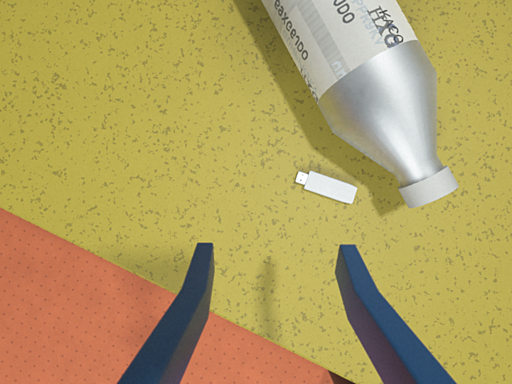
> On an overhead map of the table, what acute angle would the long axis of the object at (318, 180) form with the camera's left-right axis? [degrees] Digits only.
19
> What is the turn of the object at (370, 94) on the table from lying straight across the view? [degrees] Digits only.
63
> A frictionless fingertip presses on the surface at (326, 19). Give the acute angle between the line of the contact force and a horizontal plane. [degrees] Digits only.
58
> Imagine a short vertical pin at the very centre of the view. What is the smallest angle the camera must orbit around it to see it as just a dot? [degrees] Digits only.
4
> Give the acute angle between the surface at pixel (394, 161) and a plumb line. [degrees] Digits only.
30
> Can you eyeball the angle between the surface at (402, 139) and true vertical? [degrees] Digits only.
56
